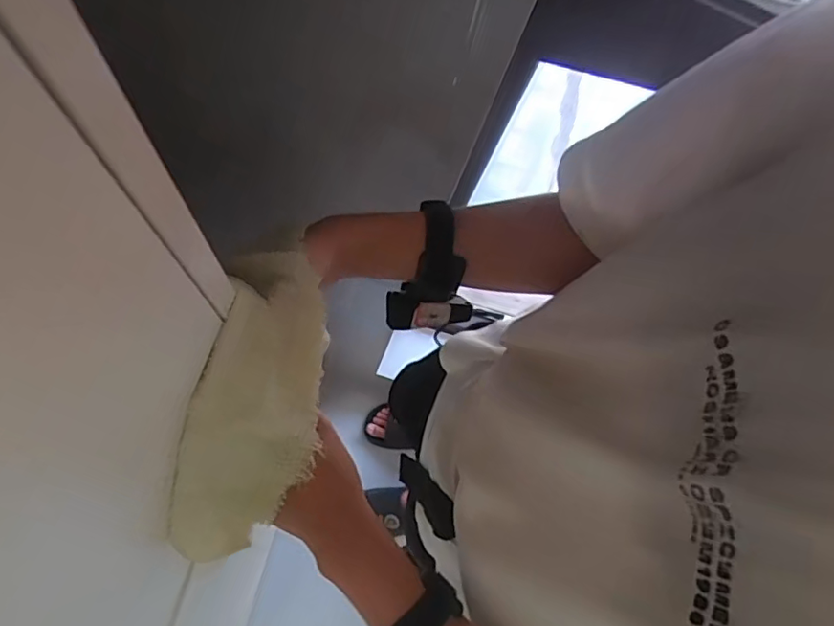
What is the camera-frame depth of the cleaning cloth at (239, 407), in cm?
37.7
